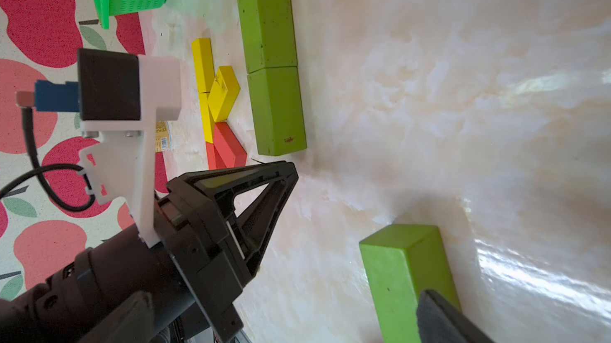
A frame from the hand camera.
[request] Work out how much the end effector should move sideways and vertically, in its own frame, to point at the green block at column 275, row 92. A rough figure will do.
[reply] Left by 1 cm, up by 3 cm.
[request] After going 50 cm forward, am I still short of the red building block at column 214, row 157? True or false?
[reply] False.
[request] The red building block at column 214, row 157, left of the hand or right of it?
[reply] Left.
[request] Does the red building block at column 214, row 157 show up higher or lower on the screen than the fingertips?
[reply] Higher.
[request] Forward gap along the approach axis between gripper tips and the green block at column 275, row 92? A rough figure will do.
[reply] 14 cm.
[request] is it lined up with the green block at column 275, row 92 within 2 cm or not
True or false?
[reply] False.
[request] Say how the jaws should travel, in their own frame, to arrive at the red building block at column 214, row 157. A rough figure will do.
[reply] Left by 9 cm, down by 8 cm, forward by 25 cm.
